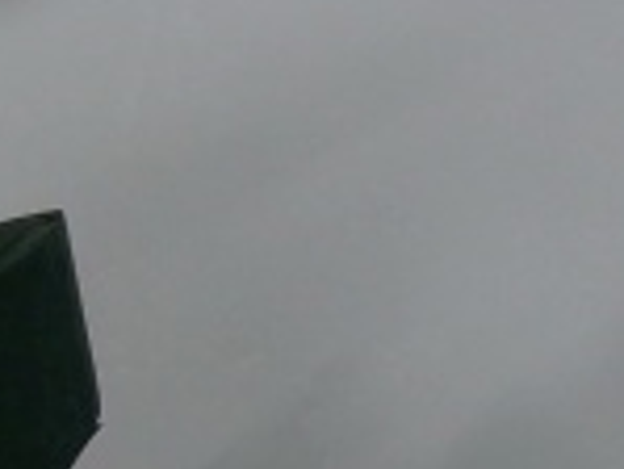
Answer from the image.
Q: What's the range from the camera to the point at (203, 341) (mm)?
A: It's 138 millimeters away.
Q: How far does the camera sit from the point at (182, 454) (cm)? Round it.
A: It's 13 centimeters away.
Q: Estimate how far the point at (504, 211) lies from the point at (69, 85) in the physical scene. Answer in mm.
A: I get 78 millimeters.
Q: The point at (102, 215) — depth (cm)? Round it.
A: Estimated at 15 centimeters.
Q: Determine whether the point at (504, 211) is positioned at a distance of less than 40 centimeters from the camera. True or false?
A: true
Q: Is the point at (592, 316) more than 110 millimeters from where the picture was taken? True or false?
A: true
